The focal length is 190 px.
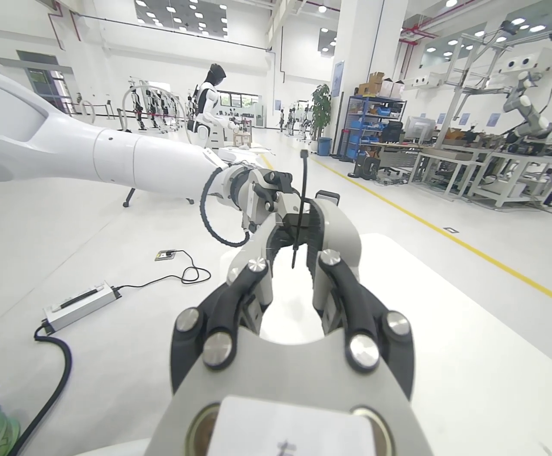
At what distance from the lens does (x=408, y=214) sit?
2606mm

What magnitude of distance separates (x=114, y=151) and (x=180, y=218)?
78.17 inches

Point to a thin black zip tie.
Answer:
(304, 182)

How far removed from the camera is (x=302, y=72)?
21.130 ft

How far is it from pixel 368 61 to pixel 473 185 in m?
3.655

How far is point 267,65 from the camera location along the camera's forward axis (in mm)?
6471

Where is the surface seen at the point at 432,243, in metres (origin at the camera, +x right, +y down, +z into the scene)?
(1.468, 0.318, 2.006)

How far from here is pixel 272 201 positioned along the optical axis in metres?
0.183

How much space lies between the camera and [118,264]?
1.380 m

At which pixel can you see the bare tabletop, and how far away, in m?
(431, 328), 0.404 m

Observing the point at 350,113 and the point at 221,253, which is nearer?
the point at 221,253

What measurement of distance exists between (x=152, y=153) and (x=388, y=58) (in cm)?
619.6

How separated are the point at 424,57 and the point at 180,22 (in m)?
7.096

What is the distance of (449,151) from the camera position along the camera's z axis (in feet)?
10.933

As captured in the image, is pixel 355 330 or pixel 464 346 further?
pixel 464 346

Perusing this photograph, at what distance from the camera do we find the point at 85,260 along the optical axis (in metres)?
1.384

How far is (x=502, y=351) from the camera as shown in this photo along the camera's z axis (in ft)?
1.223

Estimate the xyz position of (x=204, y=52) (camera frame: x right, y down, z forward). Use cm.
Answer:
(-274.9, -498.3, 596.7)

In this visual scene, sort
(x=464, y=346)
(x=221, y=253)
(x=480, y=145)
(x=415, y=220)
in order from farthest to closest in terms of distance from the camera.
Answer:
(x=480, y=145) > (x=415, y=220) > (x=221, y=253) > (x=464, y=346)

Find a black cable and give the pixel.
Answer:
(68, 359)
